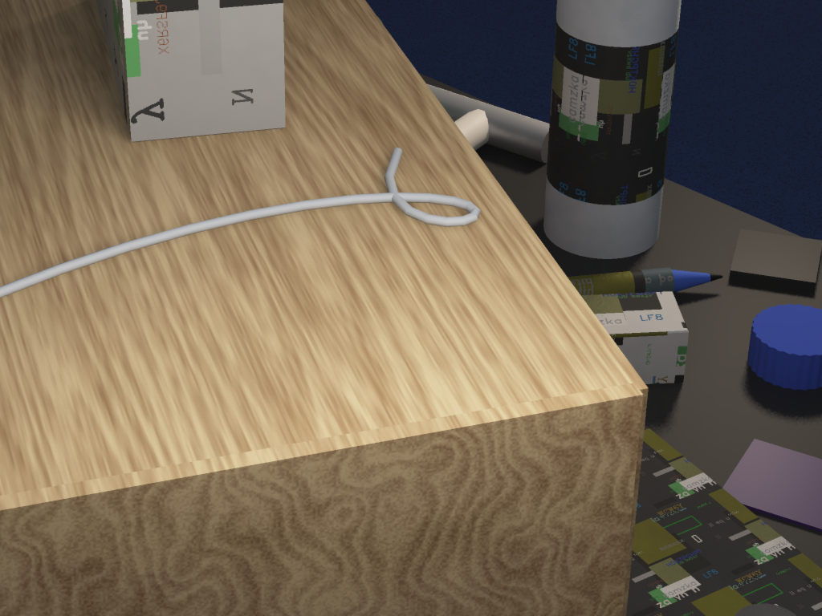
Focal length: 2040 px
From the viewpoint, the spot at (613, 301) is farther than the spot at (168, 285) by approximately 46.9 cm.
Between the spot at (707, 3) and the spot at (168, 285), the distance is 269.3 cm.
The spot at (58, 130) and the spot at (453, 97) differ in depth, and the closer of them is the spot at (58, 130).
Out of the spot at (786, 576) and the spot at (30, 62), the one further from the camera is the spot at (786, 576).
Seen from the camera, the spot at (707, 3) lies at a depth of 332.1 cm.
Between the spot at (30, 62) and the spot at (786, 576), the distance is 45.5 cm.
